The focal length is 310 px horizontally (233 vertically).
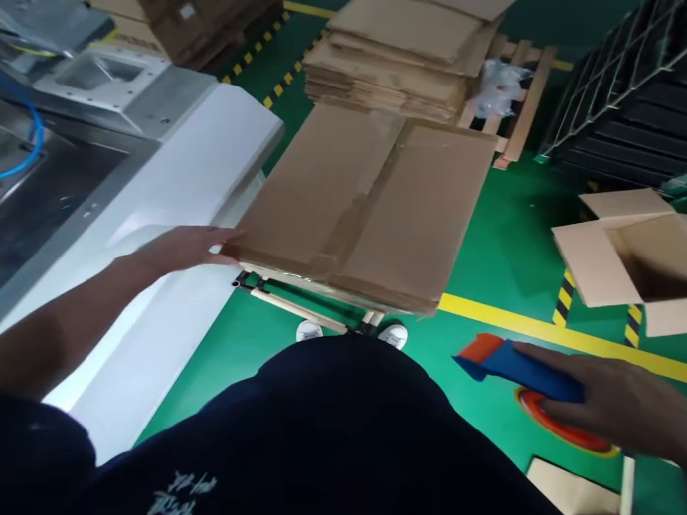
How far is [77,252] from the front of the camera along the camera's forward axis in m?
0.49

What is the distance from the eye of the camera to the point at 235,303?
136.8 centimetres

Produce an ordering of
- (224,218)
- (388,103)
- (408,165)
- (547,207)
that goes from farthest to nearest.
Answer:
(547,207)
(388,103)
(224,218)
(408,165)

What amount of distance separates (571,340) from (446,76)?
1.64 m

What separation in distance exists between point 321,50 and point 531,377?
6.037 ft

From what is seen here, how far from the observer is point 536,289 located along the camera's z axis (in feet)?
5.31

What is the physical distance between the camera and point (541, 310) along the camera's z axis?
5.217ft

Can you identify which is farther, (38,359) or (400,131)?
(400,131)

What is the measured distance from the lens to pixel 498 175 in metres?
1.72

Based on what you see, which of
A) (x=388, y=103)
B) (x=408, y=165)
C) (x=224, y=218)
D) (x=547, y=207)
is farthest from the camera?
(x=547, y=207)

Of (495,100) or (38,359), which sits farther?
(495,100)

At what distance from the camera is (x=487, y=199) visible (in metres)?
1.73

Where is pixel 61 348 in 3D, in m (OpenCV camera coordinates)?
(-0.284, 0.120, 0.323)

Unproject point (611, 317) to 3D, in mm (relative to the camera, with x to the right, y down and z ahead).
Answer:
(1380, 408, 1668)

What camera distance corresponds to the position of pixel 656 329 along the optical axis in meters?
1.35

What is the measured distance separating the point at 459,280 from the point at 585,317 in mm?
661

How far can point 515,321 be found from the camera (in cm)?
155.9

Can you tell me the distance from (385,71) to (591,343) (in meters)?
1.83

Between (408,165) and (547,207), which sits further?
(547,207)

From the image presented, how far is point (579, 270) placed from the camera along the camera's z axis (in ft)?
4.48

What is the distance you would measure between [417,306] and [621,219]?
1411mm

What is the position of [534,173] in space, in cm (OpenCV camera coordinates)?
(107.6, -62.7, 171.7)

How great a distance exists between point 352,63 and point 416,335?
1.68 meters
